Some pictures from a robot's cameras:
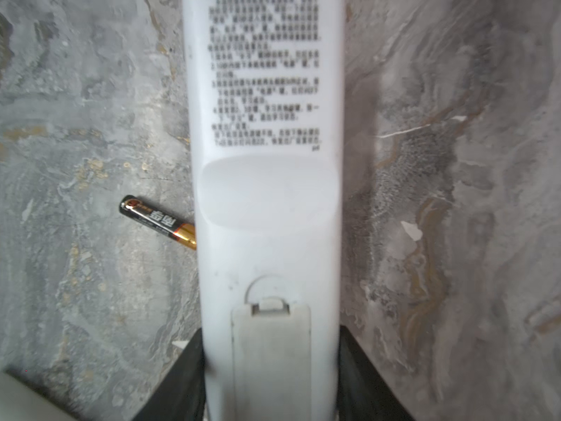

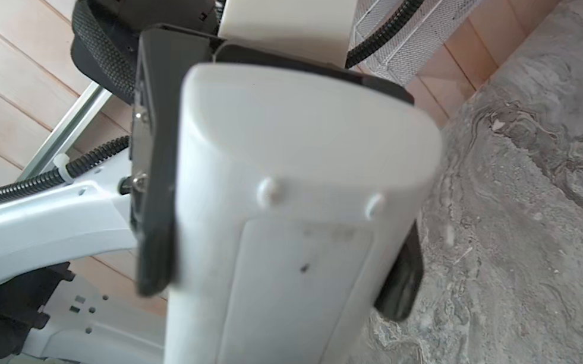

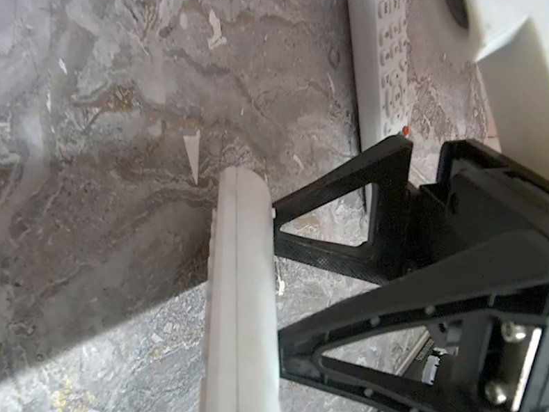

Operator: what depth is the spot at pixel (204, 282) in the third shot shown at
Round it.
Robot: Roughly 8in.
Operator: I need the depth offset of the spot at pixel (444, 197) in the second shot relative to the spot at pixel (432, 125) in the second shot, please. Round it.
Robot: 19in more distance.
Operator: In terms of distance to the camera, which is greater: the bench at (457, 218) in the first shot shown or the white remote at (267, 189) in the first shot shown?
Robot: The bench is further.
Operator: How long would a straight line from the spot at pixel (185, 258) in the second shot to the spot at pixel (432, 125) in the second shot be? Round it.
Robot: approx 2in
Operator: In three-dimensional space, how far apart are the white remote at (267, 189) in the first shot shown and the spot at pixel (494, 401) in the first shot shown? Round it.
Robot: Close to 7in.
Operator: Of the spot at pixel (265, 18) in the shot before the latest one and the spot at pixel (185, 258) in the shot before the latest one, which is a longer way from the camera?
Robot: The spot at pixel (265, 18) in the shot before the latest one, by depth.
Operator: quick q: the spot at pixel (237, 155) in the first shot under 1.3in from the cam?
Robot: no
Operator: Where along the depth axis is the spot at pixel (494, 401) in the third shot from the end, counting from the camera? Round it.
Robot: 5in, roughly.
